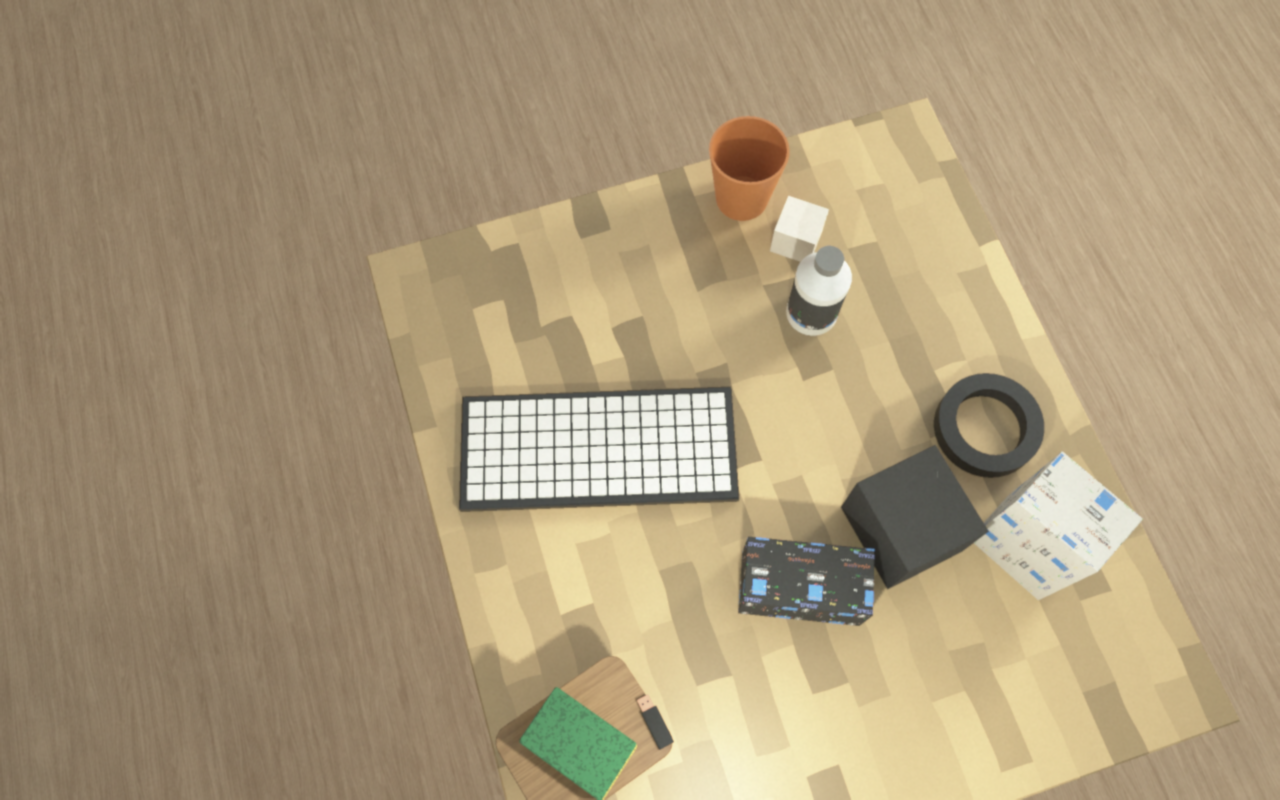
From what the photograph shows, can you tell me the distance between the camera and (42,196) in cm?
223.3

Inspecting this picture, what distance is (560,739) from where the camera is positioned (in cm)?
92.1

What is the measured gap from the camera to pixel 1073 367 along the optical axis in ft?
6.792

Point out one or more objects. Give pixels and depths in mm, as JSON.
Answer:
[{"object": "plug", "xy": [655, 723], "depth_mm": 951}, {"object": "bottle", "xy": [818, 291], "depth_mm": 1099}]

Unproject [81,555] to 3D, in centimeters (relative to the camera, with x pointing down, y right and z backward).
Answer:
(29.4, -105.6, -195.6)

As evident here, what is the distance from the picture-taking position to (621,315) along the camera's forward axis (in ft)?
3.939

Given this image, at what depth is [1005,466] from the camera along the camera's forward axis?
110.7 centimetres

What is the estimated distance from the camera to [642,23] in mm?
2378

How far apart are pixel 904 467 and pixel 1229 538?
1.259m

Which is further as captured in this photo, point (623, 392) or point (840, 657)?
point (623, 392)

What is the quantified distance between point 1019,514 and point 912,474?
108mm

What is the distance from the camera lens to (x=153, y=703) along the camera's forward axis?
73.25 inches

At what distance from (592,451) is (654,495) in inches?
3.27

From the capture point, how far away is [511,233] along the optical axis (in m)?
1.240

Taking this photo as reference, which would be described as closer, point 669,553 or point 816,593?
point 816,593

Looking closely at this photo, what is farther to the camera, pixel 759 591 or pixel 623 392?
pixel 623 392

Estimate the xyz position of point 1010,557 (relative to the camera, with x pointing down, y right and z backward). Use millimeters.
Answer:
(161, 378, -1058)

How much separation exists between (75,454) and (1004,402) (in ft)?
5.737
